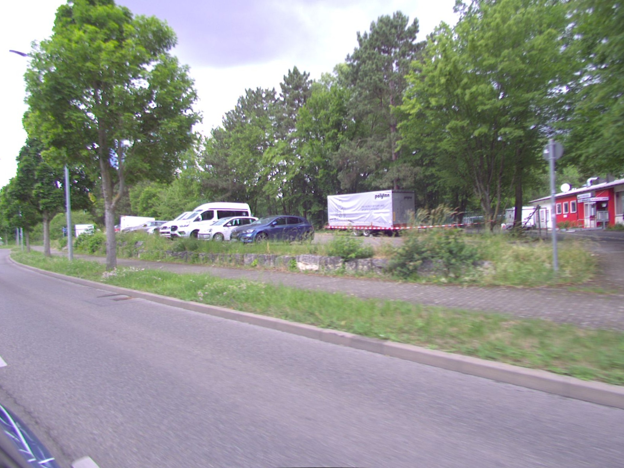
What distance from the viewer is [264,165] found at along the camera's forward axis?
36928 mm

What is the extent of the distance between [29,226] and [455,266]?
4092 centimetres

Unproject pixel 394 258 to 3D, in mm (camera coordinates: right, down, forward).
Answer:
(2015, 582, 9415)

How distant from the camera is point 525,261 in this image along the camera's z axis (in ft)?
29.9

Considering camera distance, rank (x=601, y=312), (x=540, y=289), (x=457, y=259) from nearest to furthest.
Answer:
(x=601, y=312)
(x=540, y=289)
(x=457, y=259)

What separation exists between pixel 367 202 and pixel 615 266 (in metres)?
18.0

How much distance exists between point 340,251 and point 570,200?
44892 millimetres

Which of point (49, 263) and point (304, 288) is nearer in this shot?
point (304, 288)

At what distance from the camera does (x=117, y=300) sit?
1027 cm

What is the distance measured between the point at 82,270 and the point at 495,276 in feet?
52.6

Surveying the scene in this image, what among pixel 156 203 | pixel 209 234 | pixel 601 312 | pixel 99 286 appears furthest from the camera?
pixel 156 203

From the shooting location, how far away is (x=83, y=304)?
32.0 ft

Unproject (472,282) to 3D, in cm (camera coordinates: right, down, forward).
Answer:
(341, 100, 814)

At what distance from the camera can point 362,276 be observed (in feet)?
33.6

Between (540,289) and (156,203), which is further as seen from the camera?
(156,203)

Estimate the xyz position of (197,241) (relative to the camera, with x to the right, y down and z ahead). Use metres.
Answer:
(-5.45, 0.36, 18.80)

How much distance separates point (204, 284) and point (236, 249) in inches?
281

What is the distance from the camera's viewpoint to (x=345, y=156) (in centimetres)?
2662

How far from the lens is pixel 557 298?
6.66 metres

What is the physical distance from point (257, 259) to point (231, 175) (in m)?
27.0

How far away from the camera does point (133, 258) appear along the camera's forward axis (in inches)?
929

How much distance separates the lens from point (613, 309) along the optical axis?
5720 millimetres

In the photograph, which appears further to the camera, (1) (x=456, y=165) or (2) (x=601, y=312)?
(1) (x=456, y=165)
